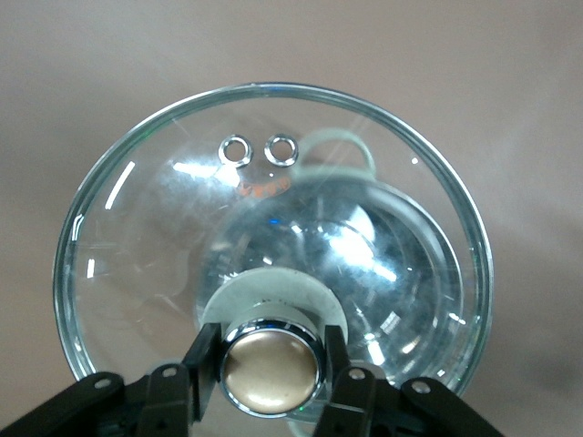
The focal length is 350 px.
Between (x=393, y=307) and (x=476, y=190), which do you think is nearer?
(x=393, y=307)

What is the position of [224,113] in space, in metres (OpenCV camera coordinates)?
(-0.040, -0.063, 0.203)

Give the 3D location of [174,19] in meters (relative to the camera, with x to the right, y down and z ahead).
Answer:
(-0.135, -0.228, 0.394)

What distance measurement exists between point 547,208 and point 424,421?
0.444 metres

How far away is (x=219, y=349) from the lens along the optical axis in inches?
5.87

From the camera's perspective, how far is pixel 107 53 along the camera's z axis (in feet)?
1.312

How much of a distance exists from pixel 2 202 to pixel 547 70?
67.1 cm

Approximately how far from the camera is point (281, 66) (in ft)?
1.321

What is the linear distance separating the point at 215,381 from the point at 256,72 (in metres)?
0.350

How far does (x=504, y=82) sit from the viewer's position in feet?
1.339

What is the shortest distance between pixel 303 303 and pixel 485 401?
1.501 feet

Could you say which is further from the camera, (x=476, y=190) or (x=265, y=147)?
(x=476, y=190)

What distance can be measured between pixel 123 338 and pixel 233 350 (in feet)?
0.349

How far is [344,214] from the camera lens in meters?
0.206

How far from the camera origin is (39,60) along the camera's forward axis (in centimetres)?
40.1

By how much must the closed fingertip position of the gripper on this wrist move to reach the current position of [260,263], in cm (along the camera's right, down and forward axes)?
(-1.0, -3.8, 4.1)

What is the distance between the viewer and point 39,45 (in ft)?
1.305

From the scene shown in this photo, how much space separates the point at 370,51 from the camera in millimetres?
400

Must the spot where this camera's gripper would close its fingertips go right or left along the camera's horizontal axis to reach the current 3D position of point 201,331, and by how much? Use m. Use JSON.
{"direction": "left", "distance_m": 0.029}

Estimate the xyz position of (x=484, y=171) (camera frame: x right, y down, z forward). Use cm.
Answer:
(23.1, -6.2, 42.7)

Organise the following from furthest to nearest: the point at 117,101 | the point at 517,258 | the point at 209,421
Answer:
the point at 517,258
the point at 117,101
the point at 209,421

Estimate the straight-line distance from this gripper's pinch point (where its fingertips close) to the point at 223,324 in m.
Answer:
0.027

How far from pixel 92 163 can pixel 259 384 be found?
386mm

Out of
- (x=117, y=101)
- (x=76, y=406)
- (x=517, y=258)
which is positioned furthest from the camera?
(x=517, y=258)

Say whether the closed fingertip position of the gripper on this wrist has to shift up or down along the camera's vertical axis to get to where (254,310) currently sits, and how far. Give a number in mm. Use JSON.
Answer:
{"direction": "up", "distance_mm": 24}

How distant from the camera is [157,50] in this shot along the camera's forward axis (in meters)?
0.400

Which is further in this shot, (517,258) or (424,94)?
(517,258)
